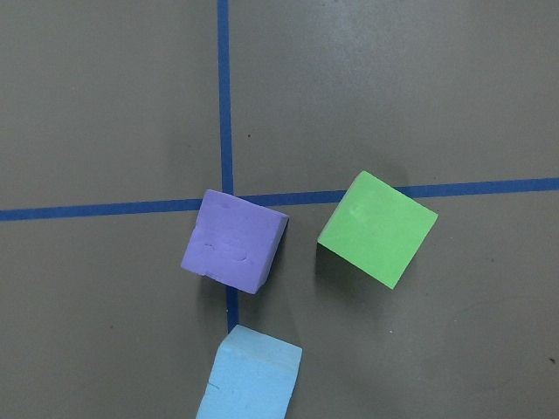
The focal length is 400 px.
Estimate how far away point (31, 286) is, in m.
0.369
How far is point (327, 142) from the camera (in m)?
0.343
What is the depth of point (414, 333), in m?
0.329
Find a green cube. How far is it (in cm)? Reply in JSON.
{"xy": [377, 227], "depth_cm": 27.8}
